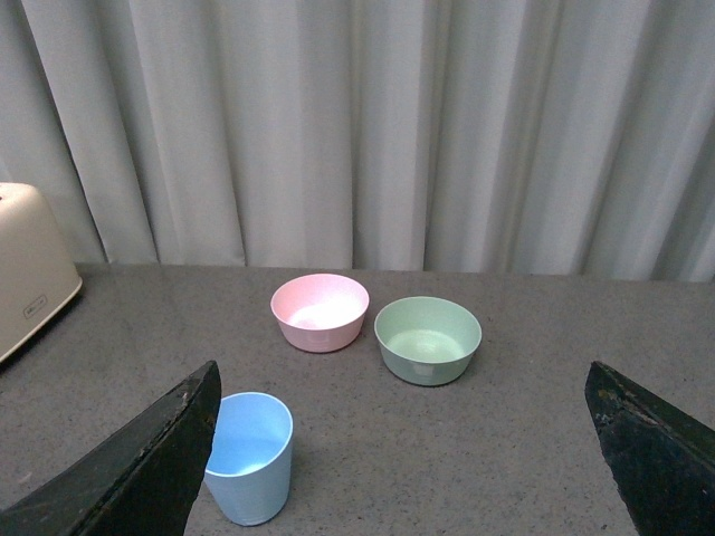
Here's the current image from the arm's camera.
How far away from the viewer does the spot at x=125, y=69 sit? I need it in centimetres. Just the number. 57.1
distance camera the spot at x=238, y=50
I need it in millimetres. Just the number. 558
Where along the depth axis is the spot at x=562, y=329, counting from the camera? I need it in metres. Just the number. 0.566
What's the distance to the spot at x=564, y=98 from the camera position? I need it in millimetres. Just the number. 592
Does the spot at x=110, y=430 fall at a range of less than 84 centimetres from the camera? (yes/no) yes
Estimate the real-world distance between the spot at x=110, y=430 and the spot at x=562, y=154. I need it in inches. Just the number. 25.6
